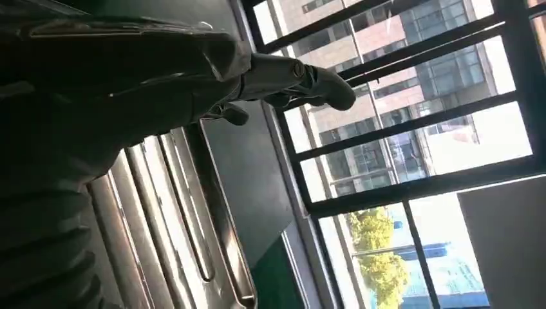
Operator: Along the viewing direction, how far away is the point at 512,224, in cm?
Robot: about 144.5 centimeters
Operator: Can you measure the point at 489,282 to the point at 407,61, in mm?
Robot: about 1314 millimeters
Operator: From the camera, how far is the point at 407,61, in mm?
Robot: about 1551 millimeters
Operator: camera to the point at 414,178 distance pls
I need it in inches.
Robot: about 64.0 inches
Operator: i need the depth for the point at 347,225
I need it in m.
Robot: about 1.853 meters
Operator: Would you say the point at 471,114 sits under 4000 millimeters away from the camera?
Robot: yes
